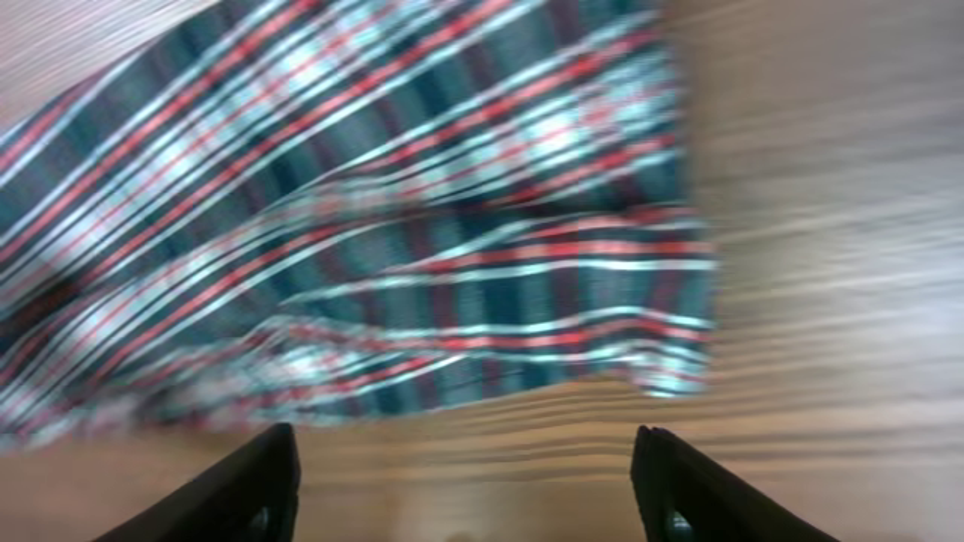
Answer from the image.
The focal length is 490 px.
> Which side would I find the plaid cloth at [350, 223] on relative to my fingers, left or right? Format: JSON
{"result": "left"}
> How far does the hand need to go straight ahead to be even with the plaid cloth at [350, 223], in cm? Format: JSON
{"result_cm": 16.0}
